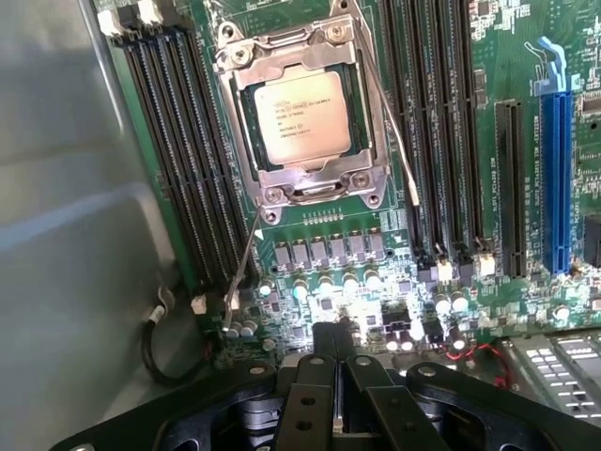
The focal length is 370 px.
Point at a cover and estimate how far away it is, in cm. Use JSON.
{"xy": [315, 183], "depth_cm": 18.8}
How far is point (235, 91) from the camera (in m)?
0.183
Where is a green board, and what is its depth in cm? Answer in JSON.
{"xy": [311, 222], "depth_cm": 20.2}
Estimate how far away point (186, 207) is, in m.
0.207
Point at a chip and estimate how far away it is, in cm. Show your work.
Position in the image: (303, 116)
Edges: (258, 122), (346, 107)
Apparent span = √((346 - 258)² + (122 - 107)²) = 89 px
Actual span ≈ 4.2 cm
Distance = focal length × actual span / apparent span = 370 × 4.2 / 89 = 17.5 cm
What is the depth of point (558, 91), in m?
0.155
